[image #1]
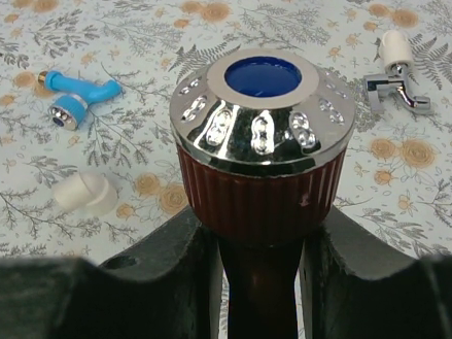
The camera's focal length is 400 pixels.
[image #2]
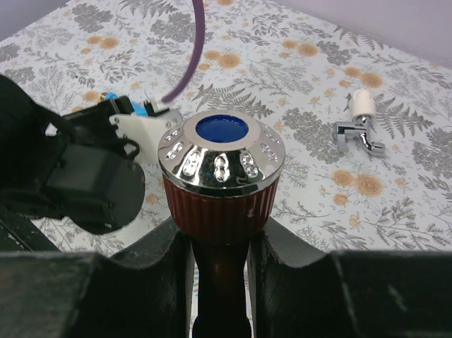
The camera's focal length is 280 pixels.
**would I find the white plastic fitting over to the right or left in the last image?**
right

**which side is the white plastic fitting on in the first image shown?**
left

